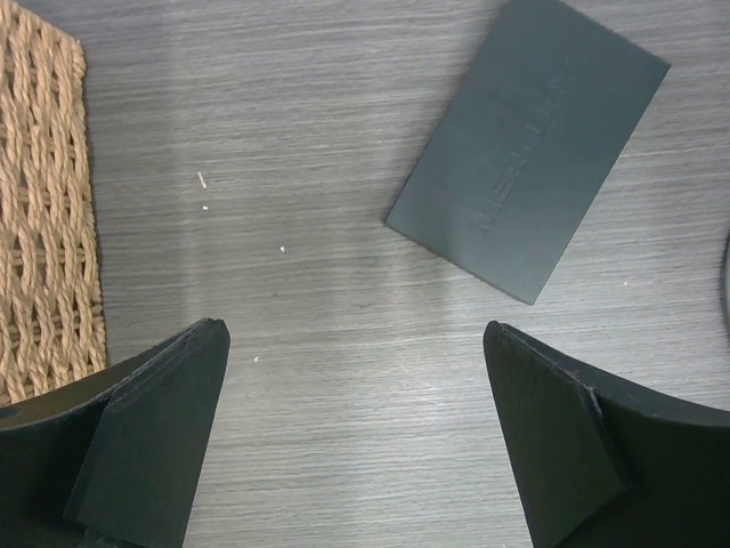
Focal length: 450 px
In this image, the depth of the spot at <197, 277> is roughly 0.286 metres.
Going straight from the spot at <308, 529> to the spot at <197, 277> covers 0.179 metres.
The scene depth at the spot at <370, 451> is 0.289 metres.
Measured from the camera, the spot at <53, 355> is 0.241 metres away.
The camera sees the spot at <527, 401> at a depth of 0.113 metres.
